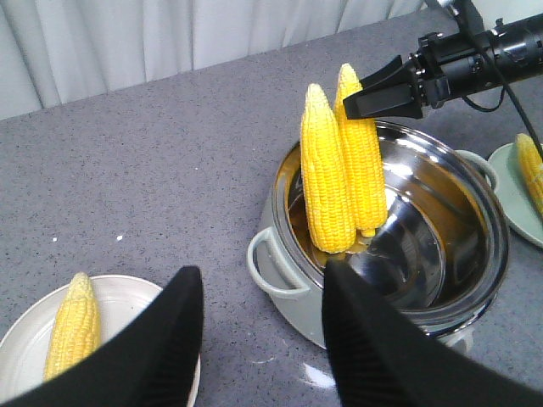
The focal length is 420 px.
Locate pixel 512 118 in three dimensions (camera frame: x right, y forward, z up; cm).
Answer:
(42.4, 71.5, 12.4)

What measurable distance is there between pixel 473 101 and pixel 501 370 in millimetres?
454

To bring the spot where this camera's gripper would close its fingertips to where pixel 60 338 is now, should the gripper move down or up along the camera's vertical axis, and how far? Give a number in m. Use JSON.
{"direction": "down", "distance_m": 0.104}

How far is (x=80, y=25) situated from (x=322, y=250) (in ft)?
1.390

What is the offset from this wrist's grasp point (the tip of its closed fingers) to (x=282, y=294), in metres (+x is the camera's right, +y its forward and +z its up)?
(0.016, 0.234, -0.058)

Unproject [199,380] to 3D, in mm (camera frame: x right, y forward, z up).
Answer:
(-63, 418, -188)

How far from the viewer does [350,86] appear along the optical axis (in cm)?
42.7

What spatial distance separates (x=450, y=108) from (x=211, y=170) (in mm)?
425

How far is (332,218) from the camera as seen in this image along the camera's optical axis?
43.2 cm

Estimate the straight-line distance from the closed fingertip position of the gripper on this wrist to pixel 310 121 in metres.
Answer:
0.312

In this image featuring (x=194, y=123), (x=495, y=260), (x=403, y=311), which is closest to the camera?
(x=403, y=311)

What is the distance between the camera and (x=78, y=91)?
61.2 centimetres

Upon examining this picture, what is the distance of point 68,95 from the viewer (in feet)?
2.004

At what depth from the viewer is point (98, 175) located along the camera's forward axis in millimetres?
552

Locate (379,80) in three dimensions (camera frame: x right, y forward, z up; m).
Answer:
(0.116, 0.416, 0.109)

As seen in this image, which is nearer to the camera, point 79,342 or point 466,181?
point 79,342

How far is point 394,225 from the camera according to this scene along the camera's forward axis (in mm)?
515

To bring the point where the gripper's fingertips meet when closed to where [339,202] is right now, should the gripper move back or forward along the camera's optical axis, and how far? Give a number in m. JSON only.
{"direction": "forward", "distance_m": 0.308}

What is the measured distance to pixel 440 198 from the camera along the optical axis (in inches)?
18.78

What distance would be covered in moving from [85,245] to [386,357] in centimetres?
48.0

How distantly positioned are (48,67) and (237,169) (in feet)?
0.956

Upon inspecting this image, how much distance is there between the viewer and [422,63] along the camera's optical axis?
15.41 inches

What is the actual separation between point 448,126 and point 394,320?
67.4cm

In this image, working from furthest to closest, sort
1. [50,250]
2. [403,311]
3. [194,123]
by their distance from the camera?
1. [194,123]
2. [50,250]
3. [403,311]

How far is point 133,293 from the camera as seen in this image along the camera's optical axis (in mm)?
454

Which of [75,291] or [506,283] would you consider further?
[506,283]
